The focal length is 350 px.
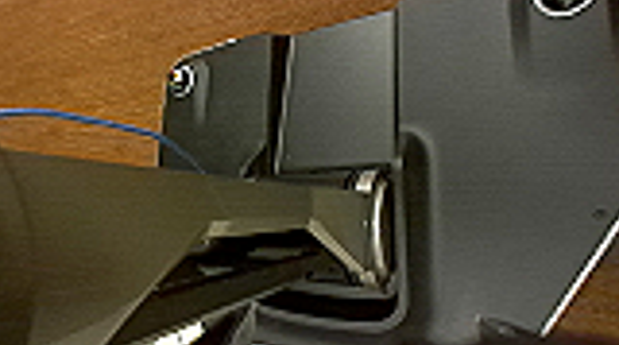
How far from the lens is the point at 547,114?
363 mm

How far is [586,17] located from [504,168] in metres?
0.175

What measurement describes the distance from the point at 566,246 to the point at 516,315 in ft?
0.274

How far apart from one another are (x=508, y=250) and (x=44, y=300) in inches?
14.90

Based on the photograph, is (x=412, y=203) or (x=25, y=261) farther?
(x=412, y=203)

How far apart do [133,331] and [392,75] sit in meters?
0.421

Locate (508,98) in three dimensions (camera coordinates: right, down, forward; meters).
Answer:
(0.218, -0.081, 0.380)

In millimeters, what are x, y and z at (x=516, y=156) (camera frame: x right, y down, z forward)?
(219, -16, 368)

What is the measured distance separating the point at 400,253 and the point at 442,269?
52 mm

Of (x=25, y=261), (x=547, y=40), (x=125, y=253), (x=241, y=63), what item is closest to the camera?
(x=25, y=261)

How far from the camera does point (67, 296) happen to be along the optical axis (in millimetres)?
114

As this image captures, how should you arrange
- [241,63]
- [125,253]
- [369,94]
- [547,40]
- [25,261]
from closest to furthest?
[25,261] → [125,253] → [547,40] → [369,94] → [241,63]

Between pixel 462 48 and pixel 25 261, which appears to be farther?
pixel 462 48

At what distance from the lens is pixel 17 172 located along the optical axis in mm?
112

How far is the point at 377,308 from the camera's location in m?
0.387

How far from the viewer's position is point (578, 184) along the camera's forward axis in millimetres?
342

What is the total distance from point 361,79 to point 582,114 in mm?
259

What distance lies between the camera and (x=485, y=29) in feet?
1.313

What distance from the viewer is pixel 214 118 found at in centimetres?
56.7

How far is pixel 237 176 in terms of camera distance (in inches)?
20.75

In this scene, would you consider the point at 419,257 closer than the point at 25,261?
No

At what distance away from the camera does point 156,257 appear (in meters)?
0.147

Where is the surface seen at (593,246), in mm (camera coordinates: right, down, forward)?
(266, 69, 325)
